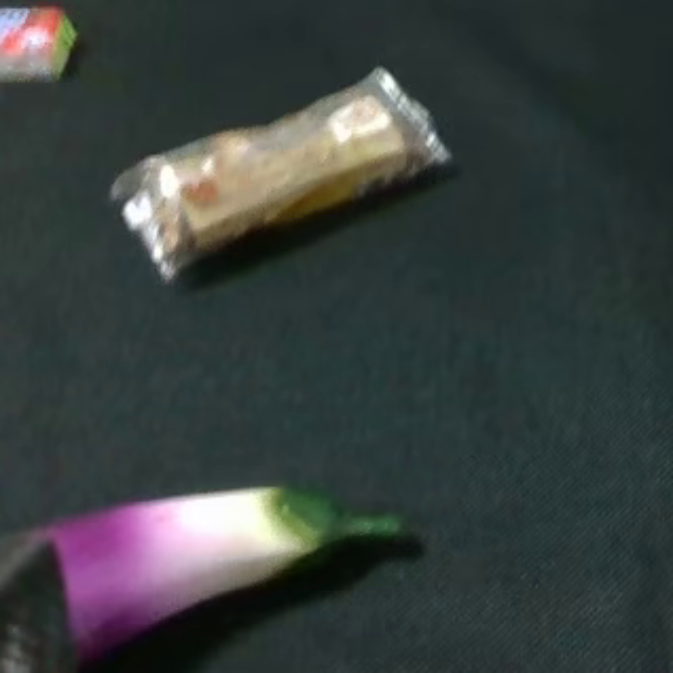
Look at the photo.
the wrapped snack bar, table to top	31 millimeters
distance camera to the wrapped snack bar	497 millimeters
